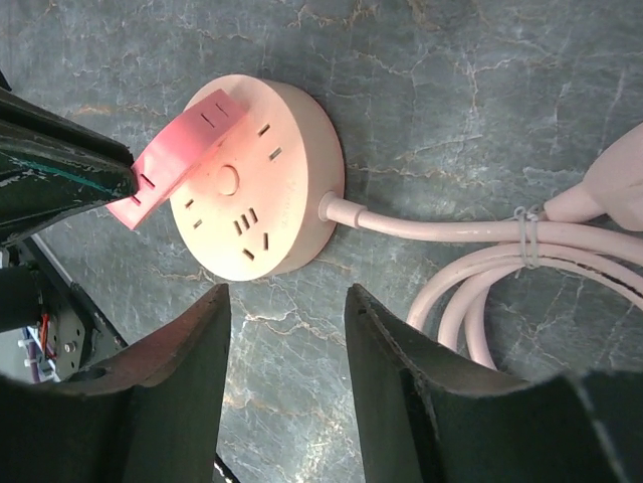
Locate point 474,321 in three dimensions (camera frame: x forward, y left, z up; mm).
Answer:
(171, -59, -31)

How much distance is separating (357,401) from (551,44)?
0.442 feet

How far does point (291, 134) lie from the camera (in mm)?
186

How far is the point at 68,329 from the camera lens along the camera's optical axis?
0.39m

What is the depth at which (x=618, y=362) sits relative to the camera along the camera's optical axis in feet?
0.50

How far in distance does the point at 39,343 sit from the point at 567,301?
1.648 feet

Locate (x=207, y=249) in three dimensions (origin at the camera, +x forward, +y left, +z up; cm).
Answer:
(22.5, 6.0, -0.4)

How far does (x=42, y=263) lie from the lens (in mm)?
416

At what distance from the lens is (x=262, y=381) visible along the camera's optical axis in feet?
0.84

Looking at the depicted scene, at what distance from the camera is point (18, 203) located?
14.9 cm

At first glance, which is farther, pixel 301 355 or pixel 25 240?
pixel 25 240

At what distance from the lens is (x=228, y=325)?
13.8 cm

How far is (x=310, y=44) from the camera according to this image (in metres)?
0.21

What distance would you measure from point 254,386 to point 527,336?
0.16 meters

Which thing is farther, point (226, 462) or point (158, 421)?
point (226, 462)

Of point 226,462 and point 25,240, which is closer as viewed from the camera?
point 226,462

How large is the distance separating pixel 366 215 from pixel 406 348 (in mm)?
100
